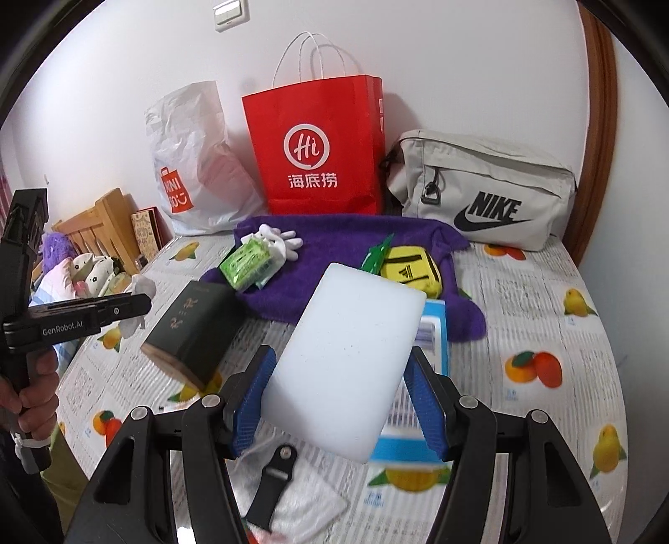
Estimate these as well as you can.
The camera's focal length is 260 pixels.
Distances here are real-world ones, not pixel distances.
Quick check: how far is pixel (245, 406) from pixel (303, 373)?
29 mm
Quick check: how far is pixel (300, 492) from pixel (514, 376)?
248 mm
Quick check: how far is pixel (371, 238) from pixel (440, 406)?
379 mm
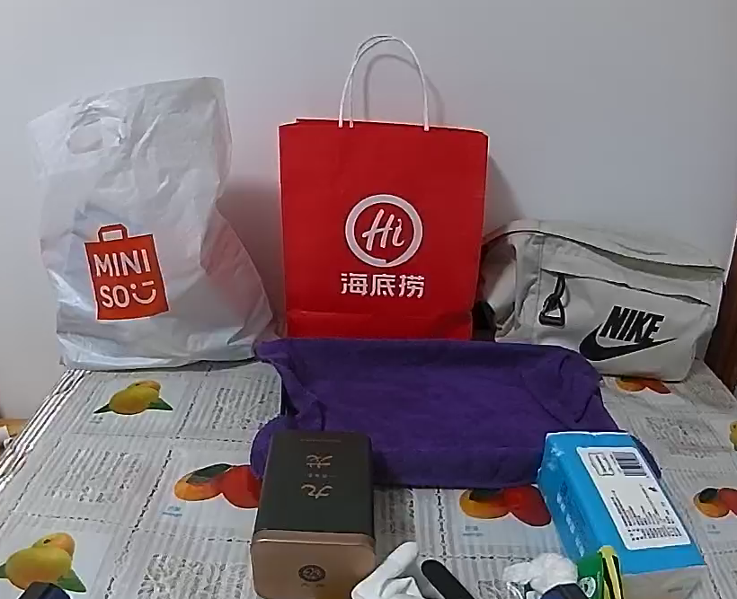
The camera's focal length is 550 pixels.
Quick check: how far is pixel (220, 265) from pixel (31, 97)?
406 mm
Quick check: how far is pixel (667, 518) from pixel (703, 385)?
424 mm
Quick check: how far is pixel (448, 242) from pixel (243, 284)?
238 mm
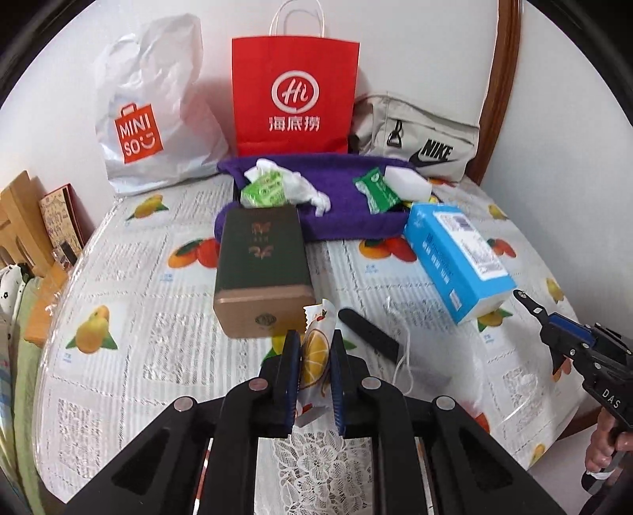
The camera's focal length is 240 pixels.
Quick check: how far is pixel (304, 119) from pixel (390, 406)?
470 mm
Quick check: how far is pixel (267, 296) from pixel (387, 146)?
438 mm
Quick check: how far is pixel (294, 105) from pixel (215, 216)?
253 mm
